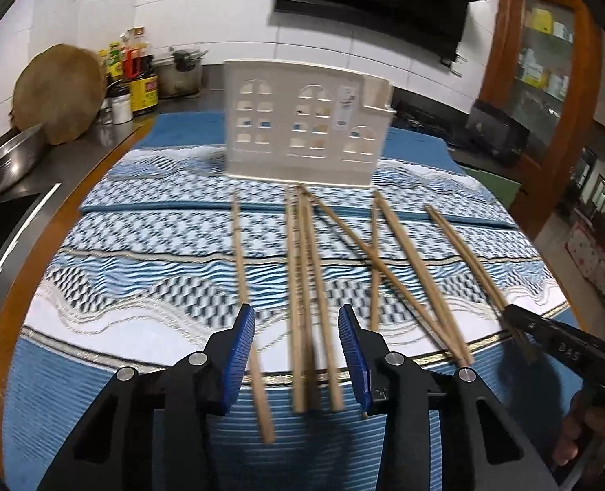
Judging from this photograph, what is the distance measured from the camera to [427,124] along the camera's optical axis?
0.860m

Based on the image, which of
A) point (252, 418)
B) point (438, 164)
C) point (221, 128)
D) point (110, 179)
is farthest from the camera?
point (438, 164)

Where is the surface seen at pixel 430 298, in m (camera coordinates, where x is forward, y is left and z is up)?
(0.197, -0.113, -0.046)

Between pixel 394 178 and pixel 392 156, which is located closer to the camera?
pixel 394 178

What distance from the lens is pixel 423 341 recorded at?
168mm

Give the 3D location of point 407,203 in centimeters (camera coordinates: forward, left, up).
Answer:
(30.5, -13.7, 5.5)

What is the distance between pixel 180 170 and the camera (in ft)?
0.938

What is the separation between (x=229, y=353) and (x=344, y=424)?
0.319ft

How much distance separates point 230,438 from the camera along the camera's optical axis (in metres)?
0.106

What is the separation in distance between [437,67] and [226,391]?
58.40 inches

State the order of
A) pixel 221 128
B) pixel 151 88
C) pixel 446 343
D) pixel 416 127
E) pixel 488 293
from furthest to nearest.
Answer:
pixel 416 127
pixel 151 88
pixel 221 128
pixel 488 293
pixel 446 343

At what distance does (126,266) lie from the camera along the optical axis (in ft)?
0.577

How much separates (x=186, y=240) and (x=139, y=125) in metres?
0.523

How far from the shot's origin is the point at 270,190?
27.9 cm

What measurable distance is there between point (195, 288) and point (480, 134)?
49.38 inches

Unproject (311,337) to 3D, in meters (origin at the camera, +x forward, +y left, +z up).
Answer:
(0.160, -0.006, -0.062)

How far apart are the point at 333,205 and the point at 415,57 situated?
3.917ft

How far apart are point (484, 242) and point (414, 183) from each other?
0.453ft

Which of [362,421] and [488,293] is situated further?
[488,293]

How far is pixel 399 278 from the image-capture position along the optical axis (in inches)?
8.38

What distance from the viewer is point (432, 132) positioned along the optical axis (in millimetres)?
844

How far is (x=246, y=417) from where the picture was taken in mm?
118

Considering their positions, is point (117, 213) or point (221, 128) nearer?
point (117, 213)
